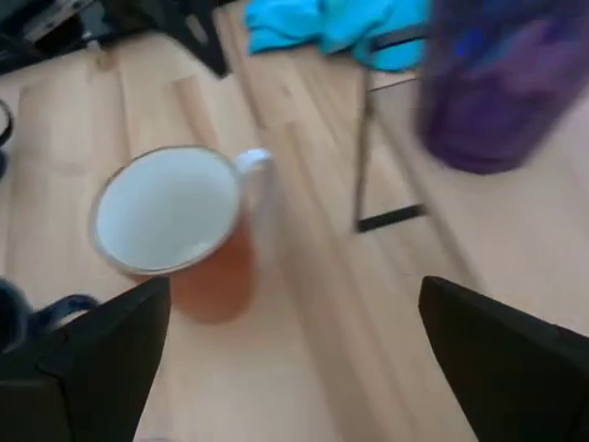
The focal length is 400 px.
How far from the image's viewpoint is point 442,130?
189mm

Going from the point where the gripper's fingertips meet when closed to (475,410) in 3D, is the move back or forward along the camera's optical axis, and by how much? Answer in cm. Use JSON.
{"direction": "back", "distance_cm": 2.1}

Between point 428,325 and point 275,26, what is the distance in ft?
1.562

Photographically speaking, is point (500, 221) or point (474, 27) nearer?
point (474, 27)

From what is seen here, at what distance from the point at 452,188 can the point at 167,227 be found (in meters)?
0.154

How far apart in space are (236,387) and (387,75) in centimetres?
35.7

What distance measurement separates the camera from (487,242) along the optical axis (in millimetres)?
176

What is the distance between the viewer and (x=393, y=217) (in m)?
0.353

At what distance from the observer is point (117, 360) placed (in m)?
0.072

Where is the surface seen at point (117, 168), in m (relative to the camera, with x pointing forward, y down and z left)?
(0.414, -0.056, 0.190)

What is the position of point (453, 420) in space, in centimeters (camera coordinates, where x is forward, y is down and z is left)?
(26.6, 13.1, -10.4)

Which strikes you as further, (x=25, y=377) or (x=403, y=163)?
(x=403, y=163)

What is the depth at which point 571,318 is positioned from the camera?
0.513 feet

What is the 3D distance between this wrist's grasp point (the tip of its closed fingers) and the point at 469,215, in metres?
0.108

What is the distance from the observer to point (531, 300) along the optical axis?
0.161 m

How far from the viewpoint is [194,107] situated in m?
0.453

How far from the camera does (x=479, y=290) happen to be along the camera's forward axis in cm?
16.7

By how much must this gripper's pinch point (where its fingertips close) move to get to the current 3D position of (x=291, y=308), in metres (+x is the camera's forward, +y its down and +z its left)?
(0.206, 0.050, 0.006)

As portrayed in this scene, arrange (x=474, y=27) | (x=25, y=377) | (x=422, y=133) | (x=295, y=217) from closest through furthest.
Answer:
(x=25, y=377) → (x=474, y=27) → (x=422, y=133) → (x=295, y=217)

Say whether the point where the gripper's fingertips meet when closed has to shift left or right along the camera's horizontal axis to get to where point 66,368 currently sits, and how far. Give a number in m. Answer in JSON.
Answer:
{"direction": "left", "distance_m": 0.037}

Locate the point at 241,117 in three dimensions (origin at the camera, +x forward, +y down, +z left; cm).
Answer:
(43.7, -11.4, 5.9)

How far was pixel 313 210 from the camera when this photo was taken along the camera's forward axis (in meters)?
0.363

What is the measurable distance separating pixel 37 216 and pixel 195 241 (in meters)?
0.266

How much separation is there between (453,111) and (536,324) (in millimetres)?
119

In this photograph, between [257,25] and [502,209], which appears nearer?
[502,209]

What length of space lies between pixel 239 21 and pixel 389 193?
1.109 ft

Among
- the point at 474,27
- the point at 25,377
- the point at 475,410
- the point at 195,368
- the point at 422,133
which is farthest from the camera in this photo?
the point at 195,368
